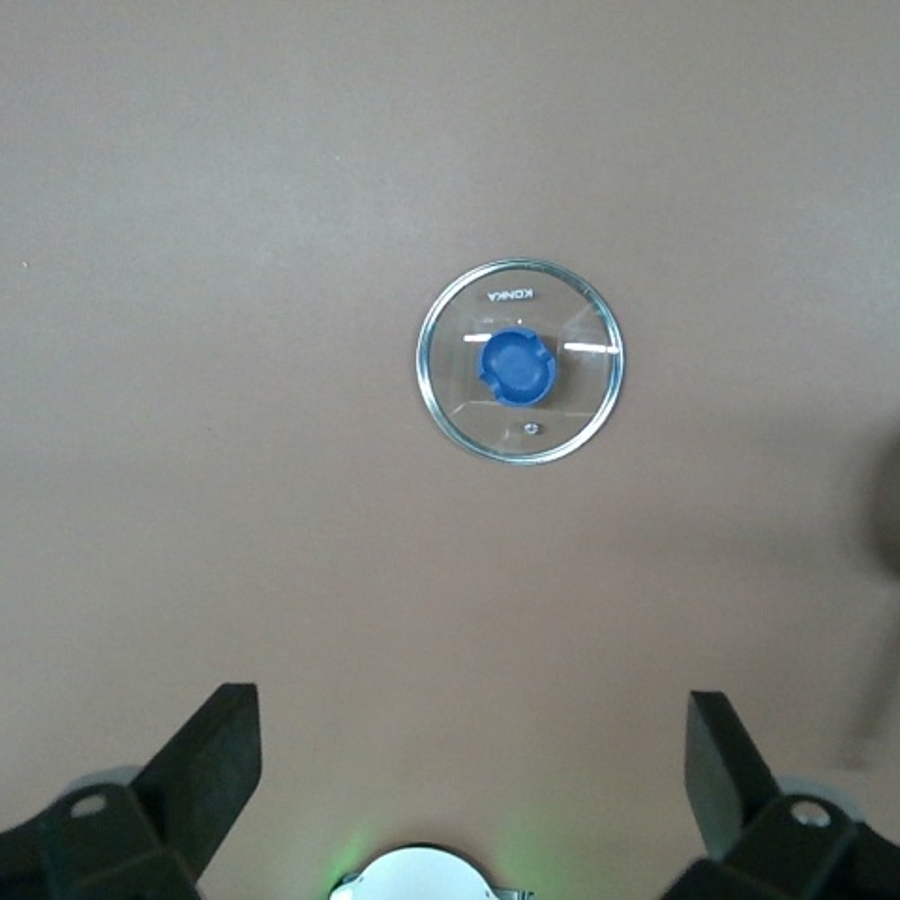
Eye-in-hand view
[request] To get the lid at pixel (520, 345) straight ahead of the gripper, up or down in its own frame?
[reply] up
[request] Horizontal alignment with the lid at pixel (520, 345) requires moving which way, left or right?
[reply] right
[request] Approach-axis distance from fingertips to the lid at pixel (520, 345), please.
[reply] about 40.8 centimeters
